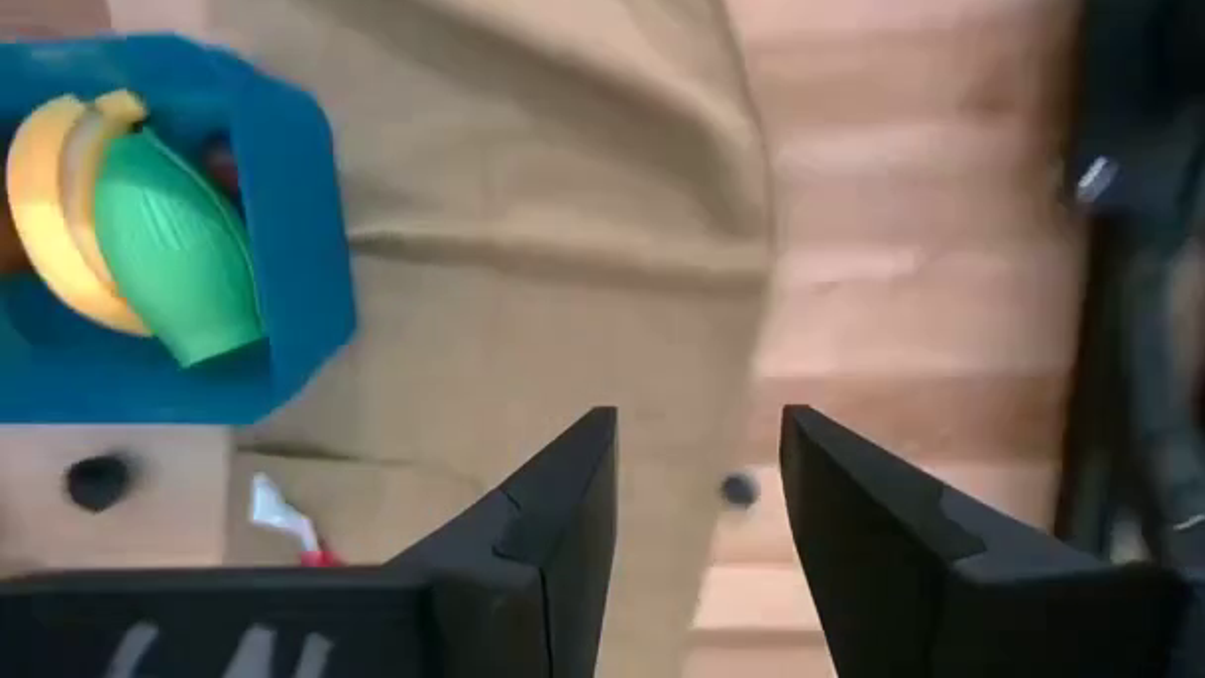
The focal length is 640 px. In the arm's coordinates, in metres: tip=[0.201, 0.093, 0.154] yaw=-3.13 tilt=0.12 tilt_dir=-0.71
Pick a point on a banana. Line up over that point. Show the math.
Banana: pixel (64, 135)
Going straight down, the gripper lands at: (707, 255)
Error right in the image: about -0.224 m
Error up in the image: about 0.049 m
Image right, in the arm's axes = (cos(yaw), sin(yaw)) = (cos(-3.13), sin(-3.13)) = (-1.000, -0.012)
Image up, in the arm's axes = (-sin(yaw), cos(yaw)) = (0.012, -1.000)
Move = error right * image right + error up * image up = -0.224 * (-1.000, -0.012) + 0.049 * (0.012, -1.000) = (0.225, -0.046) m
Goal = tip + move = (0.201, 0.093) + (0.225, -0.046) = (0.426, 0.047) m
Length of the move = sqrt(0.225^2 + (-0.046)^2) = 0.230 m
Lined up before the move (within 0.02 m)? 0.230 >= 0.02, so no
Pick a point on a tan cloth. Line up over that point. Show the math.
Tan cloth: pixel (526, 86)
Going straight down, the gripper lands at: (707, 255)
Error right in the image: about -0.073 m
Error up in the image: about 0.068 m
Image right, in the arm's axes = (cos(yaw), sin(yaw)) = (cos(-3.13), sin(-3.13)) = (-1.000, -0.012)
Image up, in the arm's axes = (-sin(yaw), cos(yaw)) = (0.012, -1.000)
Move = error right * image right + error up * image up = -0.073 * (-1.000, -0.012) + 0.068 * (0.012, -1.000) = (0.074, -0.067) m
Goal = tip + move = (0.201, 0.093) + (0.074, -0.067) = (0.275, 0.026) m
Length of the move = sqrt(0.074^2 + (-0.067)^2) = 0.100 m
Lined up before the move (within 0.02 m)? 0.100 >= 0.02, so no
